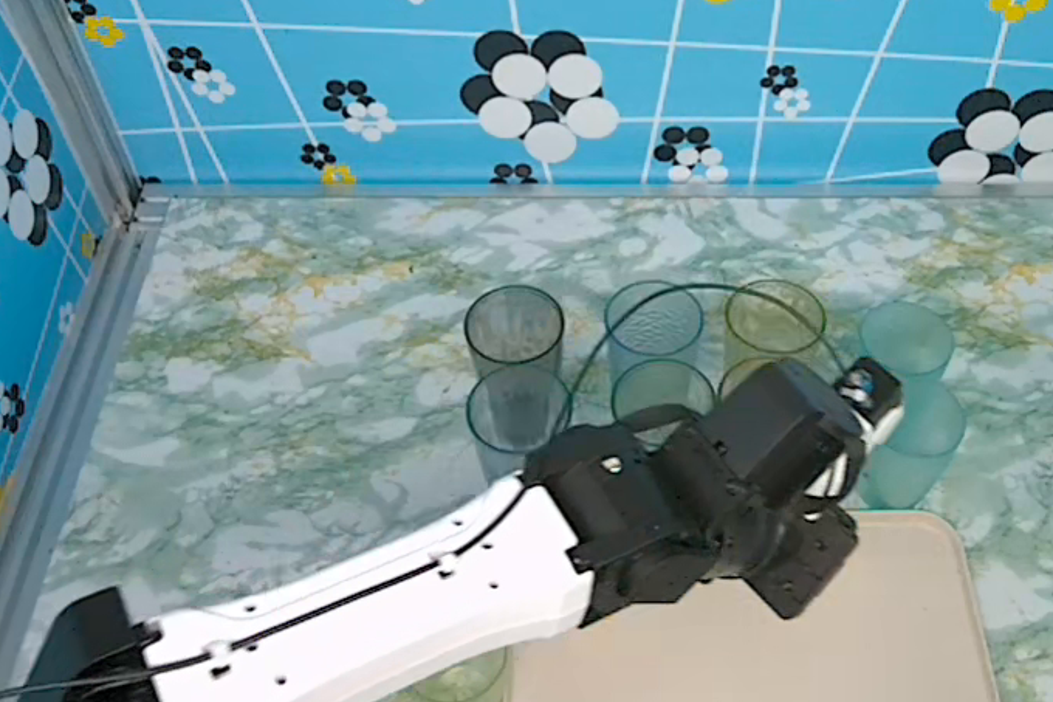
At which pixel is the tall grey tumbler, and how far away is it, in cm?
(535, 326), 96.8 cm
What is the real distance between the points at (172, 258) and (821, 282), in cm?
66.8
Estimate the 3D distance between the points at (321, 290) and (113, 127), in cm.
29.6
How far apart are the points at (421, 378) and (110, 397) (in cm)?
29.2
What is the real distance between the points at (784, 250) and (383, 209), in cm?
42.7
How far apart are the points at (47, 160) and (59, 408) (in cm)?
24.5
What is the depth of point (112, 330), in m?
1.139
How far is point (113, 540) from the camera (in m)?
0.977
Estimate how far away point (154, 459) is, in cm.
102.8
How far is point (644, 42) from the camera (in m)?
1.130
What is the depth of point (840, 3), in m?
1.100
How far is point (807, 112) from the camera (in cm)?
119.7
